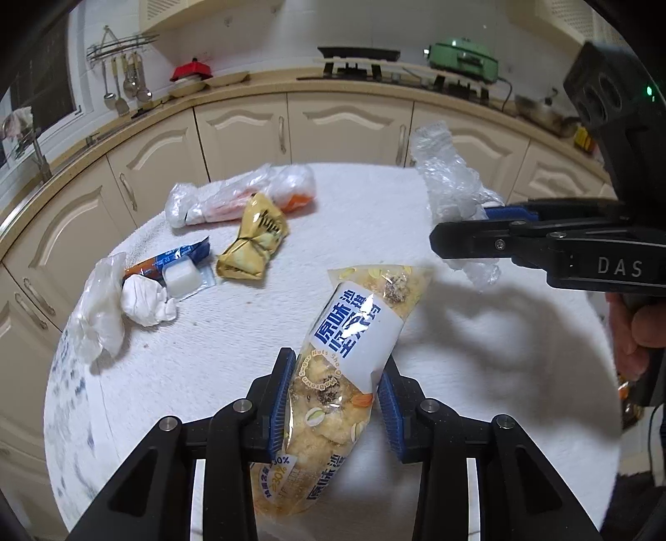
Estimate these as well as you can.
Along the viewing direction, how far away is the surface at (444, 465), in mm?
Answer:
50
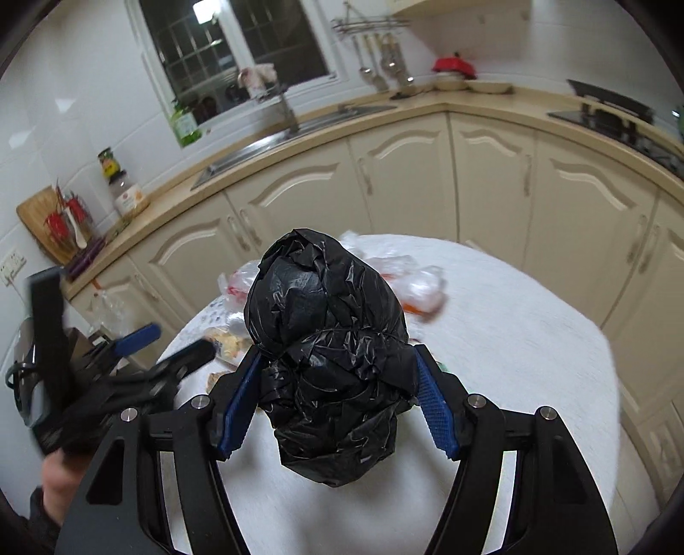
Along the viewing direction, how far away is the surface at (115, 201), in mm?
Answer:
878
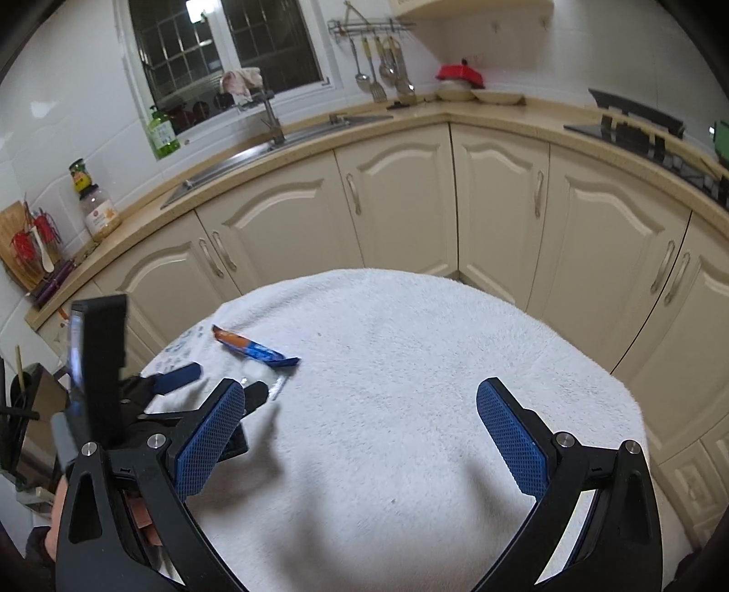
Along the viewing direction, how far away is the surface at (276, 396), in mm?
Answer:
229
